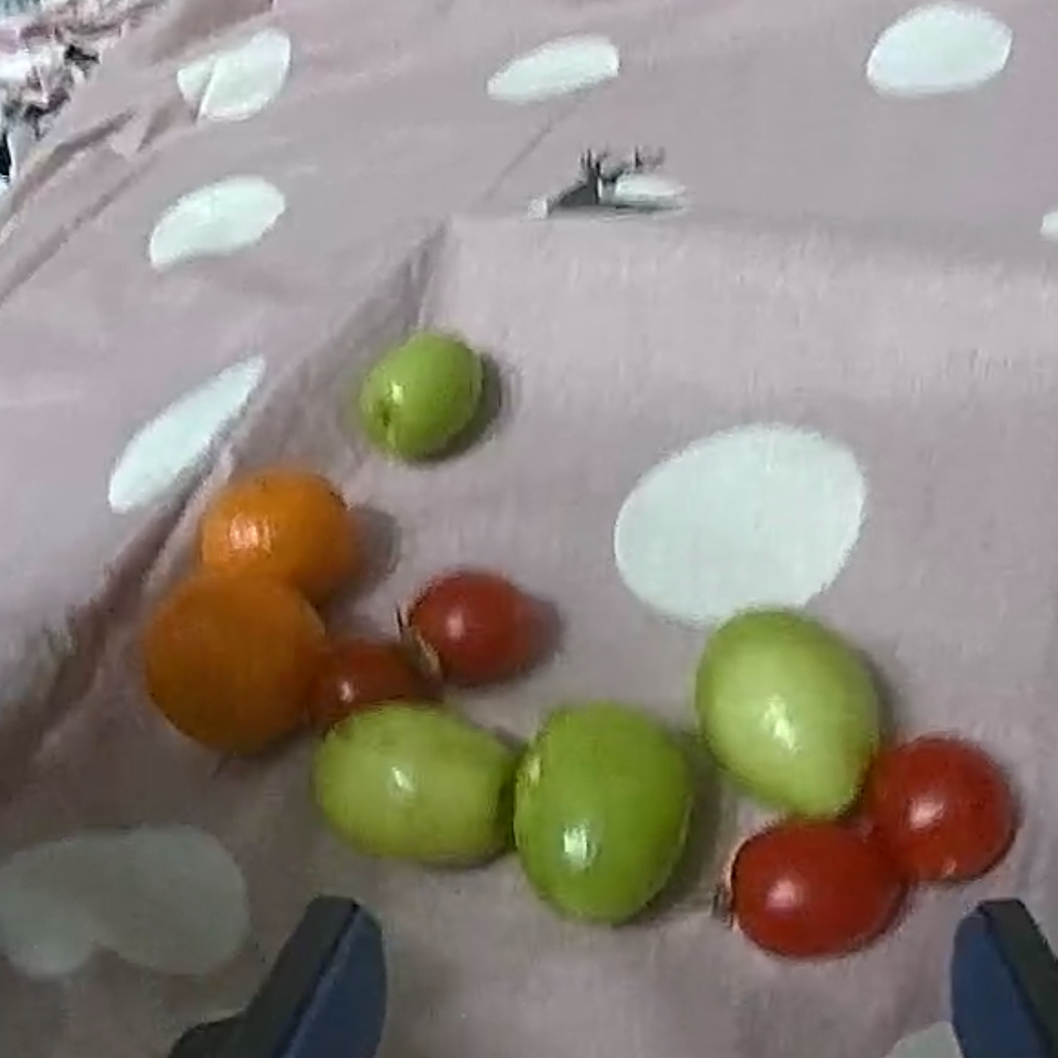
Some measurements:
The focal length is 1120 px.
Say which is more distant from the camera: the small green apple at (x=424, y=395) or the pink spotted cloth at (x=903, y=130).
the pink spotted cloth
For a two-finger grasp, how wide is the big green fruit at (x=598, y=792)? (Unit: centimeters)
about 3.4 cm
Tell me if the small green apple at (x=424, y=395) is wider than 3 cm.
yes
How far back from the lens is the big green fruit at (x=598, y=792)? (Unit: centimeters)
about 21.1 cm
